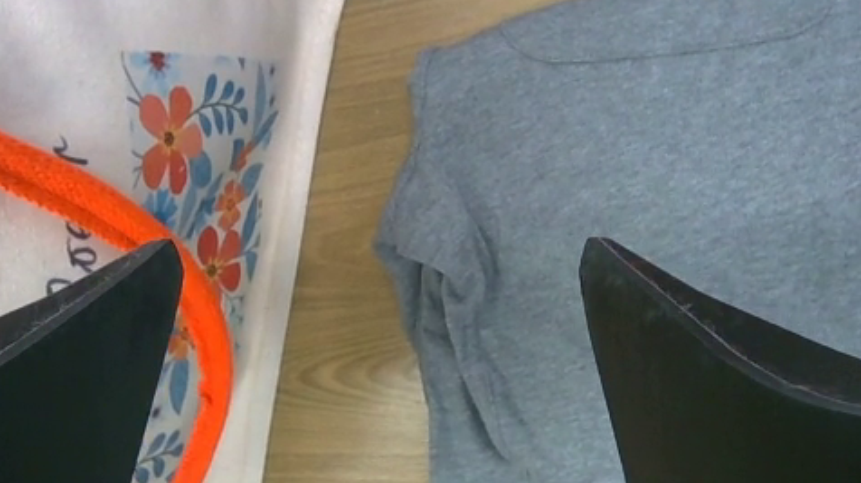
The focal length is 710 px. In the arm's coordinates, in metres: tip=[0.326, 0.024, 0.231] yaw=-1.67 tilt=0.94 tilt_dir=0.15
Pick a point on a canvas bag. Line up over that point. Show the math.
Canvas bag: at (136, 38)
Spot straight below the gripper: (527, 213)
Gap right in the picture ≈ -0.118 m
Gap up in the picture ≈ 0.068 m
Picture right, in the arm's axes = (cos(yaw), sin(yaw)) = (cos(-1.67), sin(-1.67)) = (-0.099, -0.995)
Picture up, in the arm's axes = (-sin(yaw), cos(yaw)) = (0.995, -0.099)
Move = gap right * picture right + gap up * picture up = -0.118 * (-0.099, -0.995) + 0.068 * (0.995, -0.099) = (0.079, 0.111) m
Target = tip + move = (0.326, 0.024) + (0.079, 0.111) = (0.405, 0.135) m
Length of the move = sqrt(0.079^2 + 0.111^2) = 0.136 m
Lined up to begin with (within 0.02 m)? 0.136 >= 0.02, so no
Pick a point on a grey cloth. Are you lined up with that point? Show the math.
Grey cloth: at (758, 120)
Spot straight below the gripper: (527, 213)
Gap right in the picture ≈ 0.099 m
Gap up in the picture ≈ 0.039 m
Picture right, in the arm's axes = (cos(yaw), sin(yaw)) = (cos(-1.67), sin(-1.67)) = (-0.099, -0.995)
Picture up, in the arm's axes = (-sin(yaw), cos(yaw)) = (0.995, -0.099)
Move = gap right * picture right + gap up * picture up = 0.099 * (-0.099, -0.995) + 0.039 * (0.995, -0.099) = (0.029, -0.102) m
Target = tip + move = (0.326, 0.024) + (0.029, -0.102) = (0.355, -0.078) m
Length of the move = sqrt(0.029^2 + (-0.102)^2) = 0.106 m
Lined up (within 0.02 m)? 0.106 >= 0.02, so no
